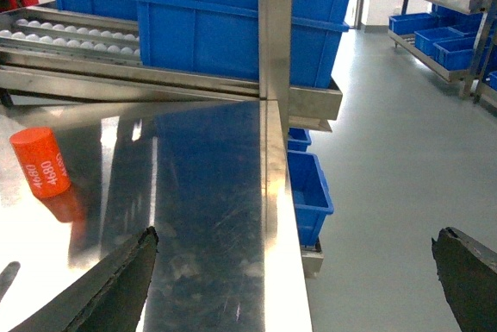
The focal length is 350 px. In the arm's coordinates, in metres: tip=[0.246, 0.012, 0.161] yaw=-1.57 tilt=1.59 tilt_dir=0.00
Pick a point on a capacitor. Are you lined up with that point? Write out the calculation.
Capacitor: pixel (40, 162)
Spot straight below the gripper: below the picture
Gap right in the picture ~ -0.292 m
Gap up in the picture ~ 0.293 m
Picture right, in the arm's axes = (cos(yaw), sin(yaw)) = (cos(-1.57), sin(-1.57)) = (0.001, -1.000)
Picture up, in the arm's axes = (-sin(yaw), cos(yaw)) = (1.000, 0.001)
Move = gap right * picture right + gap up * picture up = -0.292 * (0.001, -1.000) + 0.293 * (1.000, 0.001) = (0.293, 0.292) m
Target = tip + move = (0.246, 0.012) + (0.293, 0.292) = (0.539, 0.304) m
Length of the move = sqrt(0.293**2 + 0.292**2) = 0.414 m
Lined up (within 0.02 m)? 0.414 >= 0.02, so no
